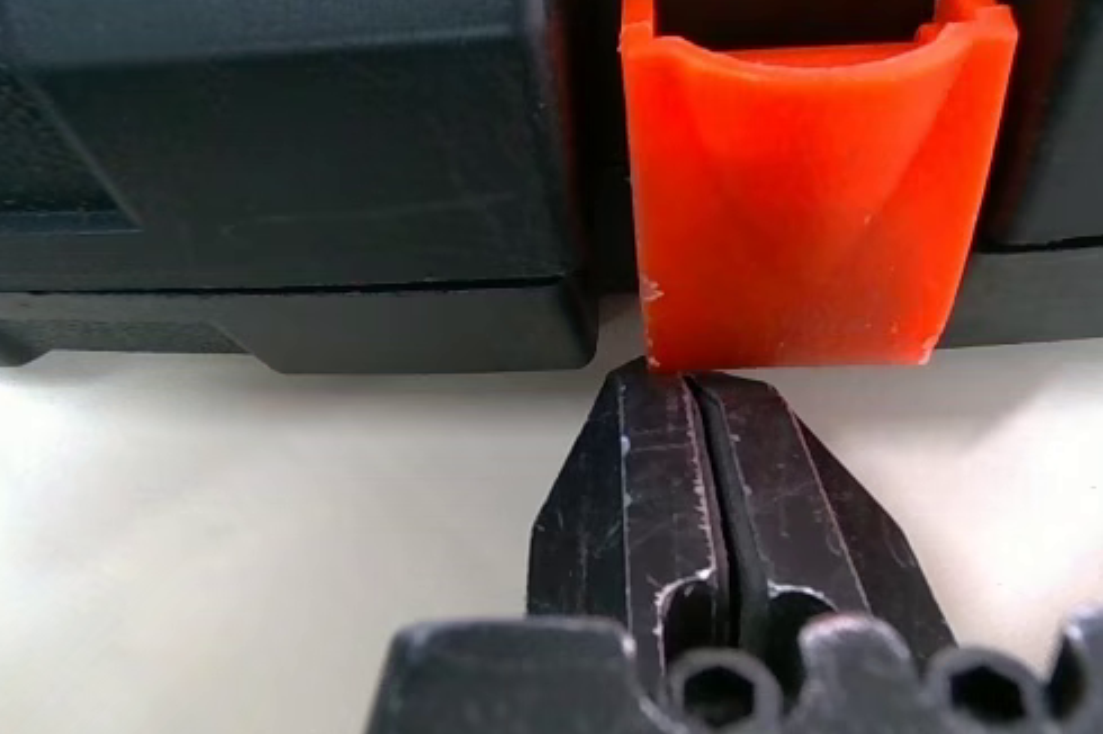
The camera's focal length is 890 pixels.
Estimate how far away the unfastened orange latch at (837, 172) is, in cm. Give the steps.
Actual size ≈ 2.7 cm
Endpoints: (630, 182), (988, 165)
Size in pixels = √((988 - 630)² + (182 - 165)²) = 358 px
Distance = focal length · actual size / size in pixels = 890 · 2.7 / 358 = 6.7 cm
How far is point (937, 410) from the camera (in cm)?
10.1
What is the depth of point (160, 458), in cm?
11.4
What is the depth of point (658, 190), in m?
0.065
